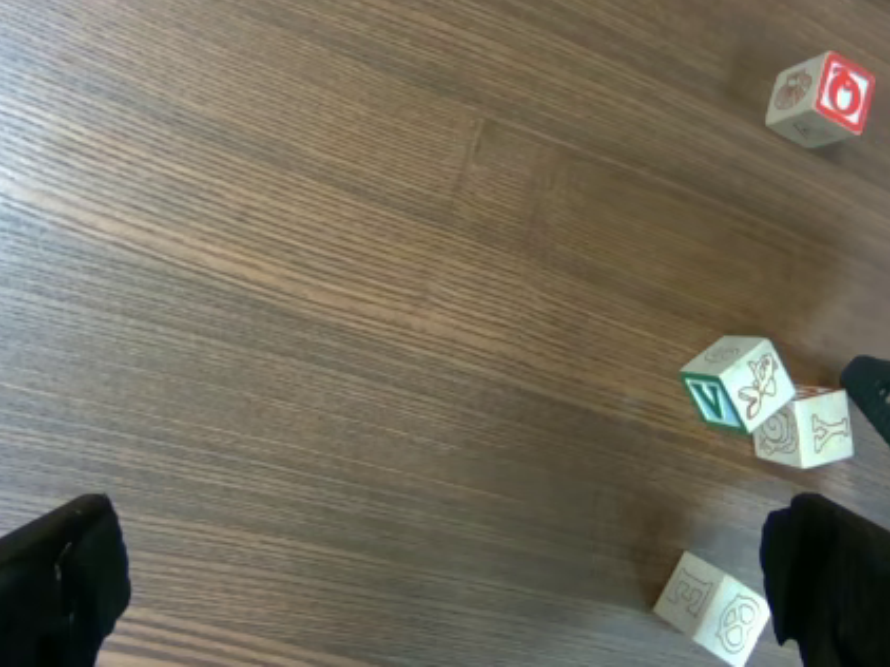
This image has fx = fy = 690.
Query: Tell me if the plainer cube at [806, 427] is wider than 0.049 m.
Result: No
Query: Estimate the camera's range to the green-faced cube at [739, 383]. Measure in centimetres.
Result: 28.4 cm
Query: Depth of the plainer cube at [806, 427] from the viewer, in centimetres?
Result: 29.3 cm
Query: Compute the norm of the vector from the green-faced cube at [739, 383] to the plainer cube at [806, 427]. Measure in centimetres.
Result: 4.0 cm
